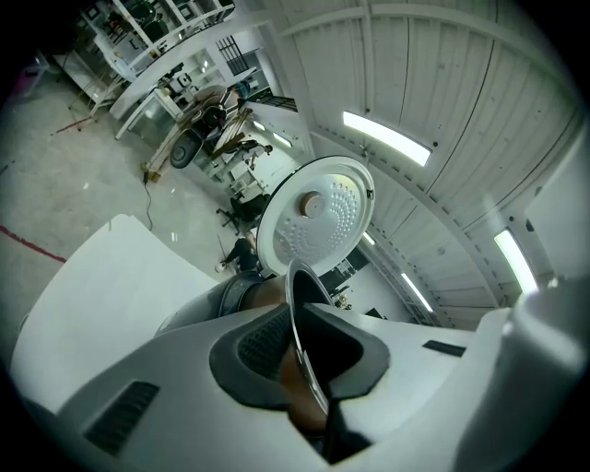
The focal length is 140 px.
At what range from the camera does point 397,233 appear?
272.7 centimetres

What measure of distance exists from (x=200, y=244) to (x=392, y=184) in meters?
3.088

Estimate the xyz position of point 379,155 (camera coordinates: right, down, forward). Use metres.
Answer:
(1.347, -1.303, 1.882)

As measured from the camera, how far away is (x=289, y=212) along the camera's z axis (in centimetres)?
20.3

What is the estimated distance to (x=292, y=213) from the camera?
0.683ft

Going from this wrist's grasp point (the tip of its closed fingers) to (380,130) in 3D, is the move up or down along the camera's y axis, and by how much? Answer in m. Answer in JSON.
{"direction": "up", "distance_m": 1.208}

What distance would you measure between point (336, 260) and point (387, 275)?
15.737 ft

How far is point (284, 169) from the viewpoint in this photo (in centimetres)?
403.7

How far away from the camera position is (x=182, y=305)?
0.791 feet

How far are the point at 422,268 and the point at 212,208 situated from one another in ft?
15.091

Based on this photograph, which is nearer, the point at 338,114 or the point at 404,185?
the point at 404,185

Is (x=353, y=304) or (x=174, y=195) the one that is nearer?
(x=174, y=195)

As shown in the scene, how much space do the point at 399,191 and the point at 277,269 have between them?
2.633m

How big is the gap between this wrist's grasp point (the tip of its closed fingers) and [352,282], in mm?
4932

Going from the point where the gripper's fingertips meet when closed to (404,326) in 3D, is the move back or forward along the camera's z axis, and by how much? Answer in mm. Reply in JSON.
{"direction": "back", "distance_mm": 52}

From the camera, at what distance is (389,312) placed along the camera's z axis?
12.287ft

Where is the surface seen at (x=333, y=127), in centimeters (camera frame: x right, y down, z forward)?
(74.0, -216.0, 233.0)

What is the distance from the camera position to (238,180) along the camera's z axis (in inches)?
143.70

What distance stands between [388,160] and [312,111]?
1.939 meters

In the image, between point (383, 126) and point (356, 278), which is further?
point (356, 278)

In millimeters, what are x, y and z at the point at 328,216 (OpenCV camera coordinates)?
(59, -36, 250)

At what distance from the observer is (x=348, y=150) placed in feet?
7.197

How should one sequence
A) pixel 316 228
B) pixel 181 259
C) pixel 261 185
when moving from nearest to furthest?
pixel 316 228 < pixel 181 259 < pixel 261 185

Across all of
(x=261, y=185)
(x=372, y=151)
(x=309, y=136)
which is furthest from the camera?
(x=261, y=185)

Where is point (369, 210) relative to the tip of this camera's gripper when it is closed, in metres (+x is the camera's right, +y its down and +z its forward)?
(0.156, -0.110, 0.181)

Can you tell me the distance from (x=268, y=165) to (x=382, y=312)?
6053 mm

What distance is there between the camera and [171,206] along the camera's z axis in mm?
1406
